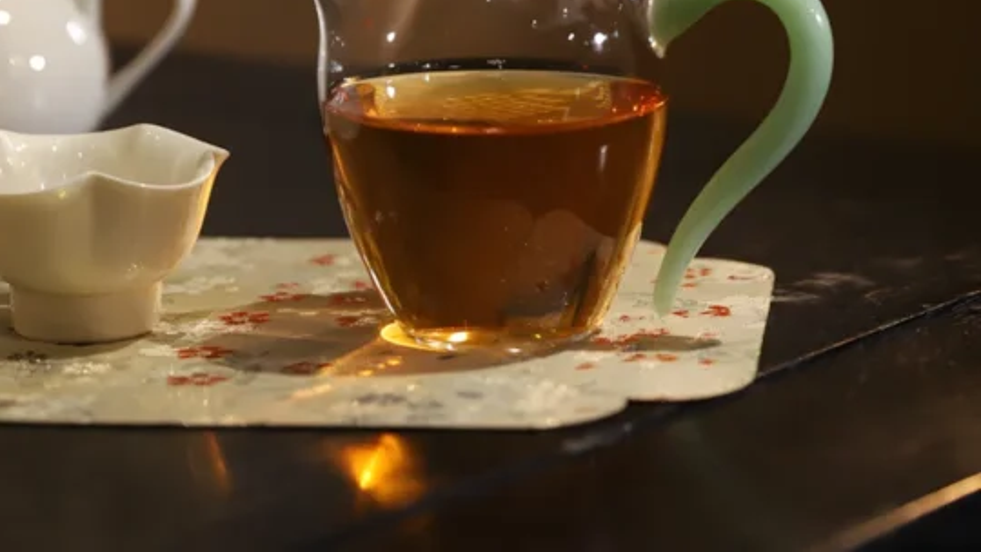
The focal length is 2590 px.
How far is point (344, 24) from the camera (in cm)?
61.2
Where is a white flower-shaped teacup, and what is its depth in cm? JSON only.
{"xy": [80, 224], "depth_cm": 58.4}
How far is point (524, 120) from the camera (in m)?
0.588
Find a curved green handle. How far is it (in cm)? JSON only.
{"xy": [780, 115], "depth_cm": 58.8}
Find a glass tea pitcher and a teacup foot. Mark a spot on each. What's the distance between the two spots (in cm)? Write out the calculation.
Glass tea pitcher: pixel (520, 120), depth ~ 58.8 cm
Teacup foot: pixel (86, 315), depth ~ 59.3 cm
Offset across the image ~ 10.9 cm
Depth offset = 59.3 - 58.8 = 0.5 cm
Straight-line distance = sqrt(offset across the image**2 + depth offset**2) = sqrt(10.9**2 + 0.5**2) = 10.9 cm
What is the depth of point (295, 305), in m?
0.624
